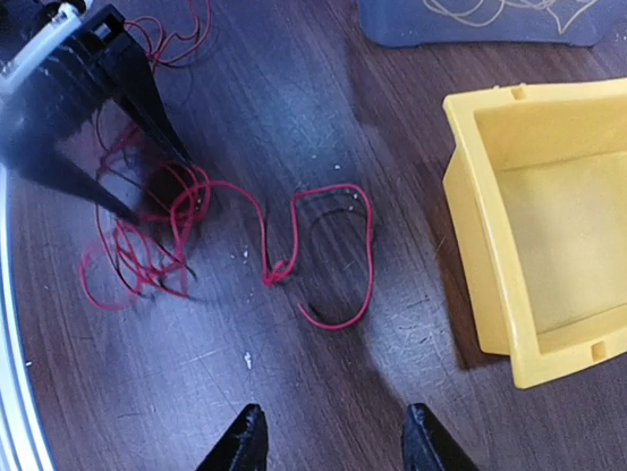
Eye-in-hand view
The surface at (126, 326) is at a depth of 22.4 cm.
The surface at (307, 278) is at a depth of 21.5 cm.
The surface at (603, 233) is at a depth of 19.1 cm.
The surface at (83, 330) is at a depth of 22.8 cm.
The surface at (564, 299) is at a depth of 18.6 cm.
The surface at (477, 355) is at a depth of 18.9 cm.
